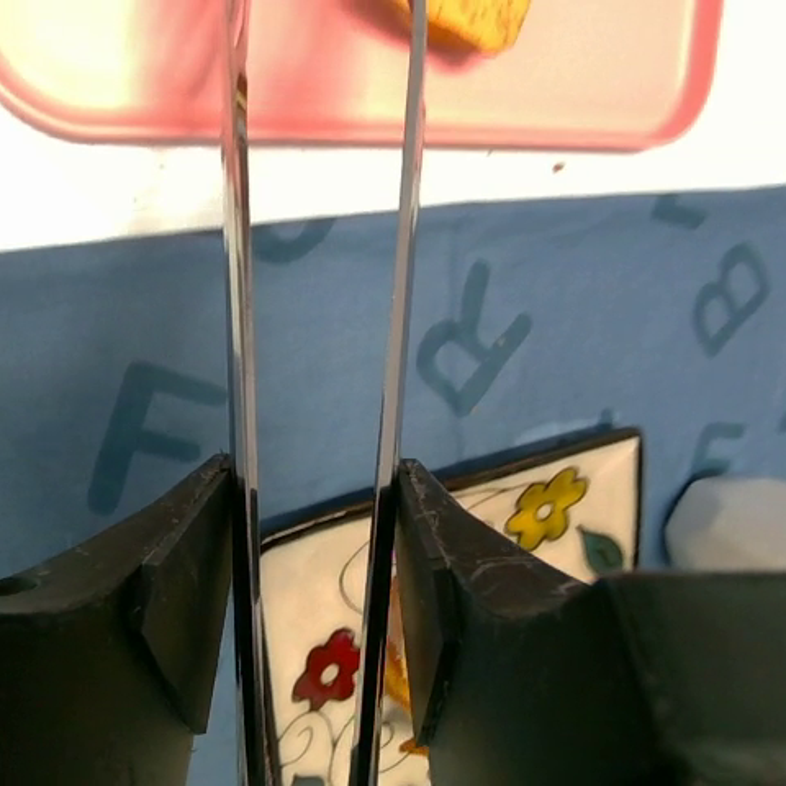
Should the end effector go left or right so it's aligned with the thin metal utensil at column 410, row 205? Reply in plain English.
Right, I think.
After going 70 mm forward, am I still short of the thin metal utensil at column 410, row 205? True or false?
true
